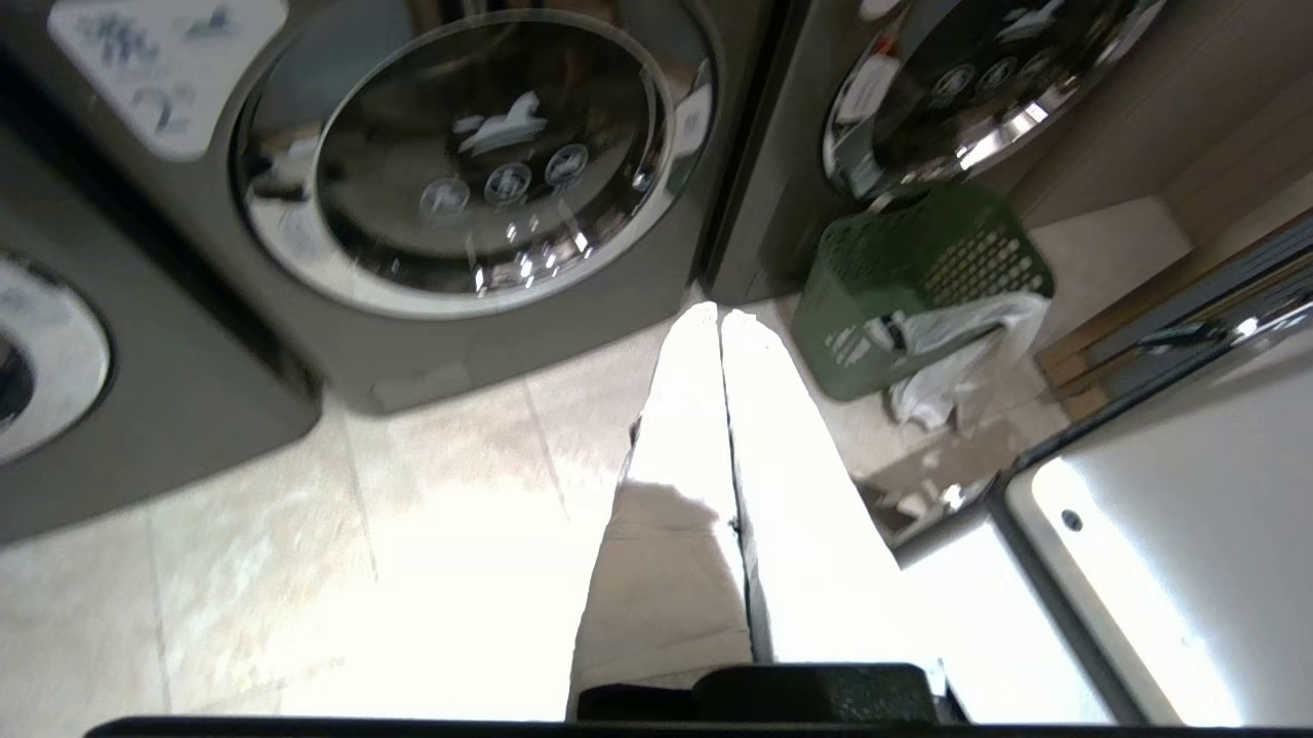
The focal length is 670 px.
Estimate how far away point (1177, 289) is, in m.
1.123
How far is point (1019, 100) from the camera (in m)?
1.089
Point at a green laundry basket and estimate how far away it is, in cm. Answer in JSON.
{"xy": [937, 254], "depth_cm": 140.5}
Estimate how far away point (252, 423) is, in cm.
111.2
